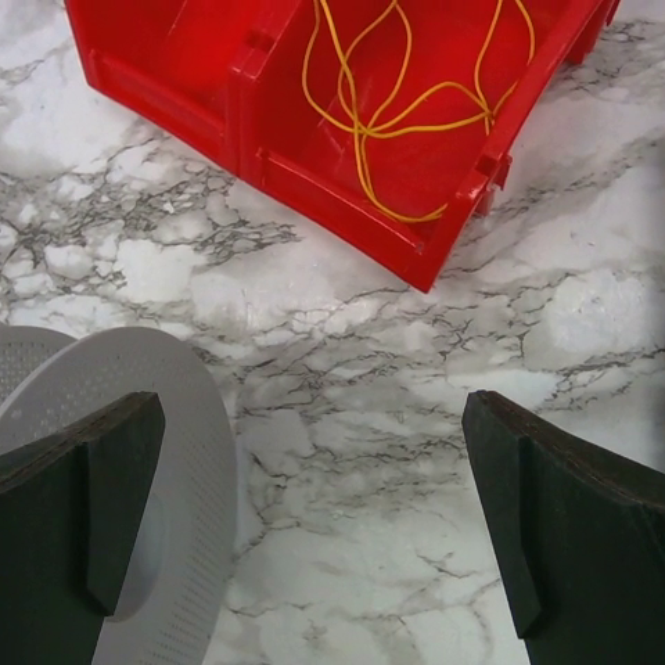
[request] A helper must lay a rope straight from the camera to one object. Which requires the shortest rope, the grey spool near (161, 624) or the marble near (45, 208)?
A. the grey spool B. the marble
[reply] A
[request] A vertical line sweeps across the photo from right to left. Which does it reach last, the grey spool near (161, 624) or the marble near (45, 208)?
A. the grey spool B. the marble
[reply] B
[request] To pass between the grey spool near (161, 624) and the marble near (45, 208) without going around either, which side of the marble near (45, 208) should the fingers skim past, left or right?
A. left B. right
[reply] B
[request] On which side should I place a label so it stays clear of the red tray near (208, 68), right or left?
A. right B. left
[reply] A
[request] Going from the top of the image toward the bottom, which do you get to later: the grey spool near (161, 624) or the marble near (45, 208)?
A. the marble B. the grey spool
[reply] B
